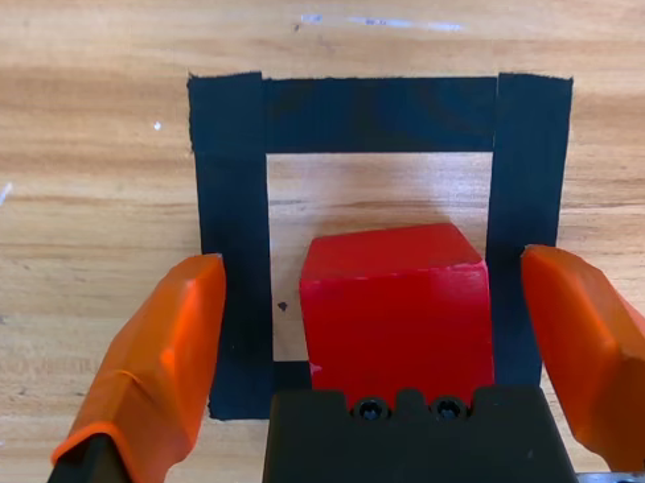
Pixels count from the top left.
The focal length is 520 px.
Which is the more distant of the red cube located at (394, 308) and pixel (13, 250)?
Pixel (13, 250) is farther.

